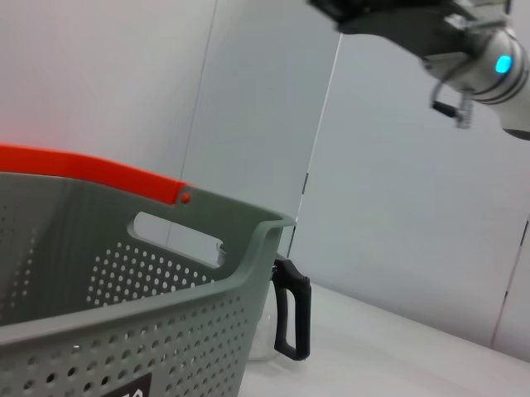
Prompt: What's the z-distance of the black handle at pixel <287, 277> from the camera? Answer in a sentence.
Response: The black handle at pixel <287, 277> sits 55.4 centimeters from the camera.

